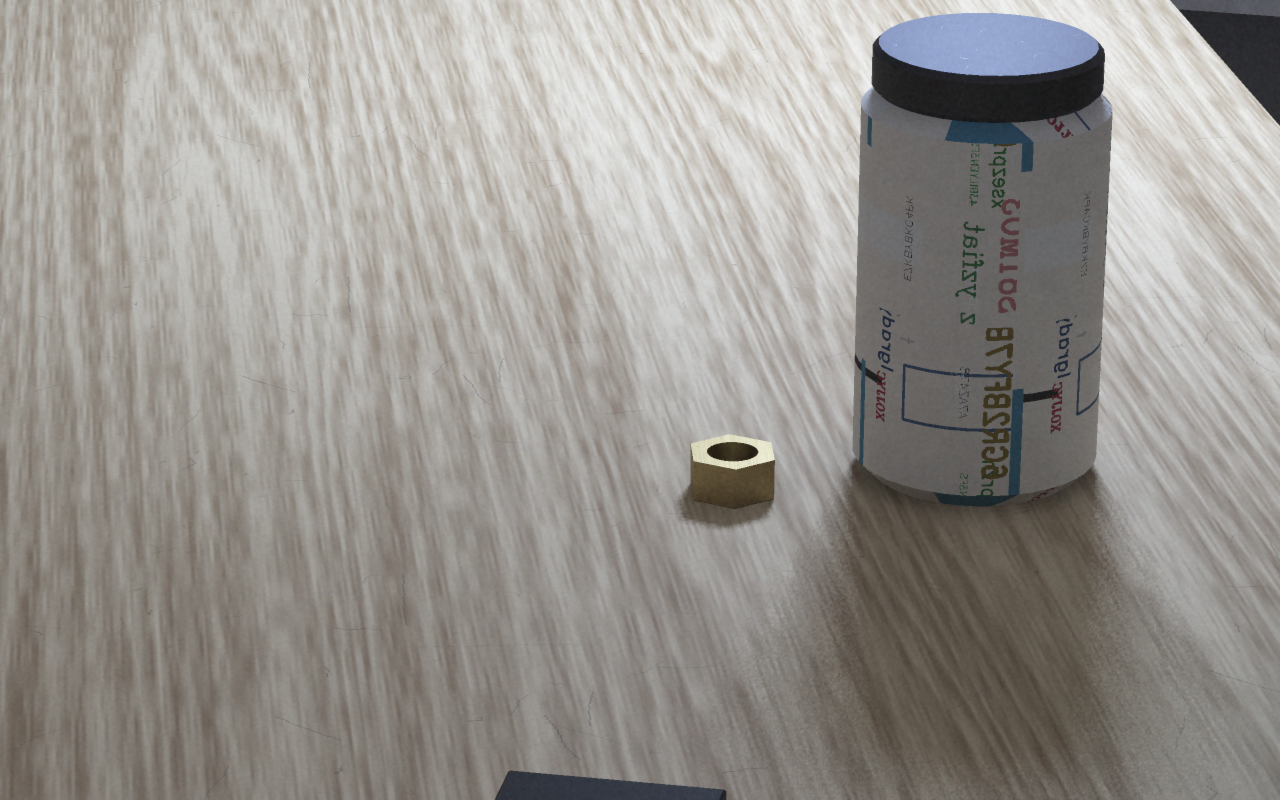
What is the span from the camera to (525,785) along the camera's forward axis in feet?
3.342

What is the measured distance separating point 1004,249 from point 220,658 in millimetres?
272

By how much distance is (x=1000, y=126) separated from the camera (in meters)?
1.284

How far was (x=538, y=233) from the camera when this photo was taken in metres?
1.573

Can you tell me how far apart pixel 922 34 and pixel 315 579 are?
0.835 ft

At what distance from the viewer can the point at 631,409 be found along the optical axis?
1.408 metres

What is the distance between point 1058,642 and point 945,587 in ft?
0.163

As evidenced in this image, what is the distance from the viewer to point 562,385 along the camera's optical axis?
142.8 centimetres

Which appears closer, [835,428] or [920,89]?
[920,89]

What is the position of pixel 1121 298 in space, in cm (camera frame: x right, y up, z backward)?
(17.2, 3.6, -151.0)

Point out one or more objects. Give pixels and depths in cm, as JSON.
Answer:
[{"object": "nut", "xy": [732, 471], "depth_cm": 132.4}]

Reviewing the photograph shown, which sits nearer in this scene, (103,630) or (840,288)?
(103,630)

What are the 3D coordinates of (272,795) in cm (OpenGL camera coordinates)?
(-9.9, -10.7, -114.2)

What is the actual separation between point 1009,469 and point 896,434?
0.122 ft

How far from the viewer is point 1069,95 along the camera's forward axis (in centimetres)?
128.8

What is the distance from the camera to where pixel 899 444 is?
4.358 feet

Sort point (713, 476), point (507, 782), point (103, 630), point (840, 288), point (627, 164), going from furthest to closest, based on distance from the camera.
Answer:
point (627, 164)
point (840, 288)
point (713, 476)
point (103, 630)
point (507, 782)

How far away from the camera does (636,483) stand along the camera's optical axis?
53.07 inches
